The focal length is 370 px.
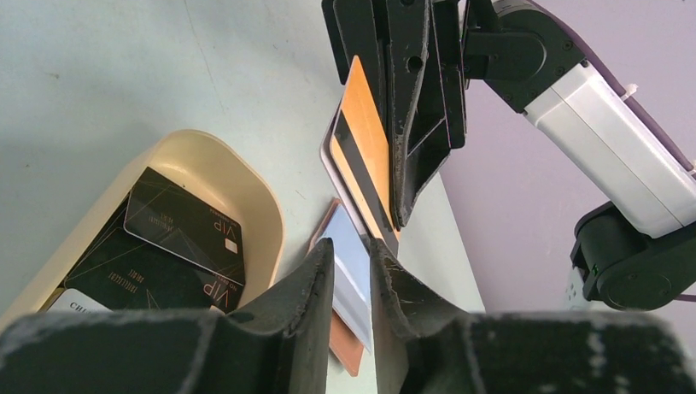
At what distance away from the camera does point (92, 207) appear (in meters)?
0.188

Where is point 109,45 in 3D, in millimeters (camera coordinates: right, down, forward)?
(-157, -99, 243)

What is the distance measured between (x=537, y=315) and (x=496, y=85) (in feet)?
0.913

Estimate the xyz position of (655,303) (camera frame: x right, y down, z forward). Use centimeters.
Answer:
(29.0, 10.1, 33.6)

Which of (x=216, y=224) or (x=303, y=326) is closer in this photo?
(x=303, y=326)

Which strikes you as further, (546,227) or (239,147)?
(546,227)

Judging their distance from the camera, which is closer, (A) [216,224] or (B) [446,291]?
(A) [216,224]

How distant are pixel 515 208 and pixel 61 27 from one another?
849 mm

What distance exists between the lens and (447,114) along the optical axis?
22.0 cm

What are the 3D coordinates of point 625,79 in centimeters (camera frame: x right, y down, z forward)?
(57.1, -24.2, 73.9)

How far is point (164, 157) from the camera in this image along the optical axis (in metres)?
0.230

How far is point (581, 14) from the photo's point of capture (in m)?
0.781

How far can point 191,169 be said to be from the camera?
249 millimetres

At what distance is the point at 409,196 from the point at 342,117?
0.073 metres

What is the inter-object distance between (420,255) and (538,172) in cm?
42.1

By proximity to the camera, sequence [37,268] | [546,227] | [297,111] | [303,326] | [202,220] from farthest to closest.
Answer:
[546,227] → [297,111] → [202,220] → [37,268] → [303,326]

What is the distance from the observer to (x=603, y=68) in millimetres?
284

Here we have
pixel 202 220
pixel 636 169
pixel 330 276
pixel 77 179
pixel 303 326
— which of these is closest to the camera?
pixel 303 326

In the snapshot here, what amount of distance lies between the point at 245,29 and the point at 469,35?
24.3 cm

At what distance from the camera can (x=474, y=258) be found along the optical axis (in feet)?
2.929

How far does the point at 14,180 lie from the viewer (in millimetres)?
175

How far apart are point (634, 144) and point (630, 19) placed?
0.659 meters

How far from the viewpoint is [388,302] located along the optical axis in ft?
0.266
